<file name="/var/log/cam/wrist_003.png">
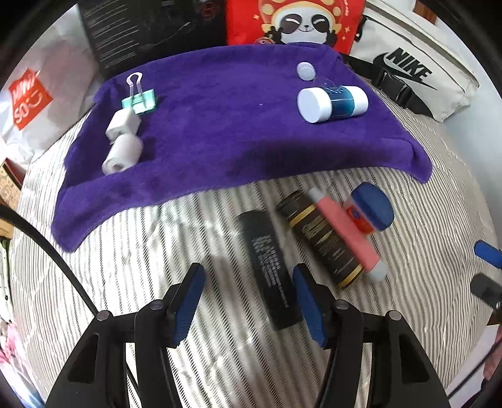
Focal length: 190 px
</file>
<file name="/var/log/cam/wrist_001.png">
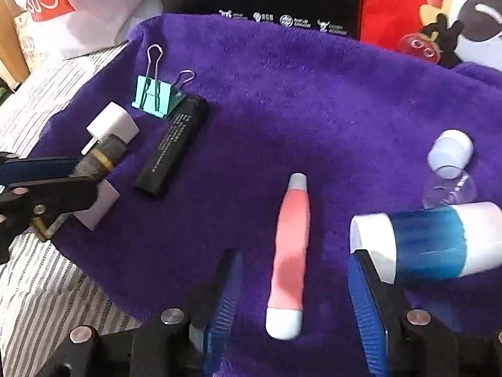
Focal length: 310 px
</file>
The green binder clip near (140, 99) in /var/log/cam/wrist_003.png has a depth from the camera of 16.5 cm.
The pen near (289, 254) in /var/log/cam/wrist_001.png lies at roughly 15.0 cm from the camera.
